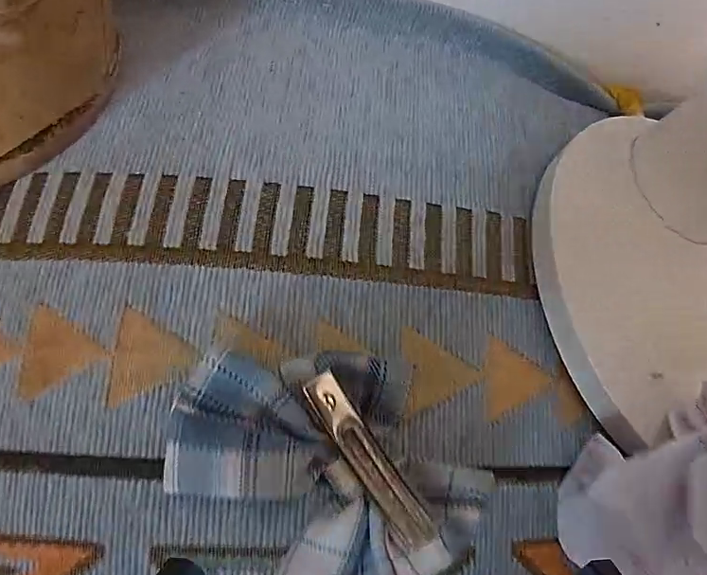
Prompt: What's the range from the camera to point 114,419? (Unit: centimetres)
Response: 13.7 centimetres

Prompt: Checking: how far is point 126,339 from my camera right now? (Unit: centimetres)
Response: 14.7 centimetres

Prompt: Is point 124,200 more remote from the camera than point 178,28?
Response: no

Prompt: What depth does the camera see point 296,299 at? (Unit: centimetres)
Response: 16.2 centimetres

Prompt: Please report the distance between the lens and point 451,571. (Unit: centimetres)
Response: 14.1 centimetres

Prompt: Depth to point 29,529, please. (Unit: centimetres)
Response: 12.0 centimetres

